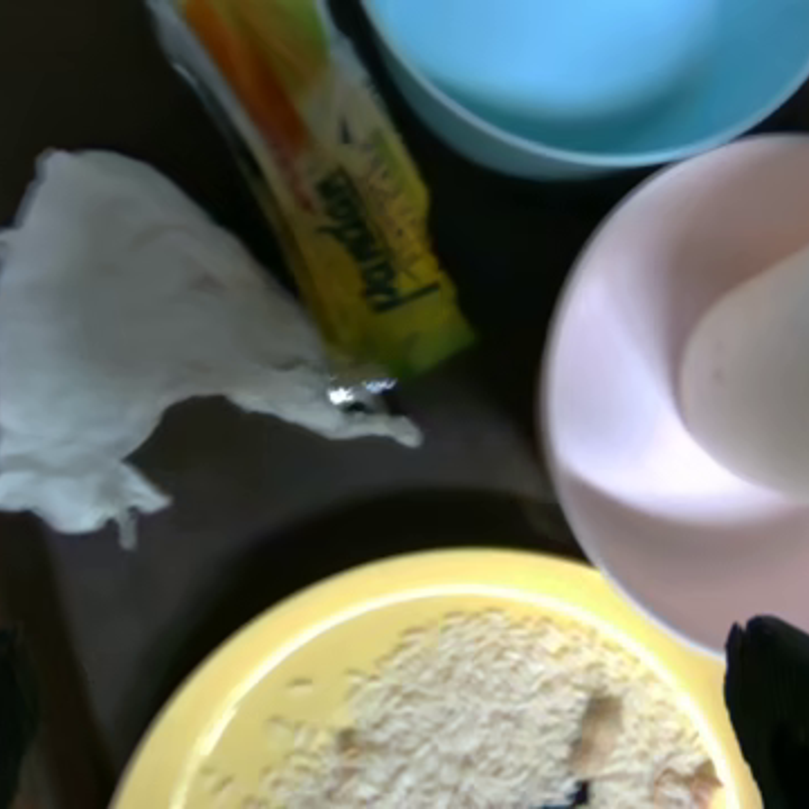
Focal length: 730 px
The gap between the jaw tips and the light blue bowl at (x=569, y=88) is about 176 millimetres.
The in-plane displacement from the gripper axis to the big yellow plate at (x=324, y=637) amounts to 12 millimetres to the left and 68 millimetres down.
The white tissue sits 112 millimetres from the gripper's fingertips.
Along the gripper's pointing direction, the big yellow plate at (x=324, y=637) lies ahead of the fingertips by 77 millimetres.
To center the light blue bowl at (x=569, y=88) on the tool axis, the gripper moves 57 millimetres to the right and 62 millimetres up.
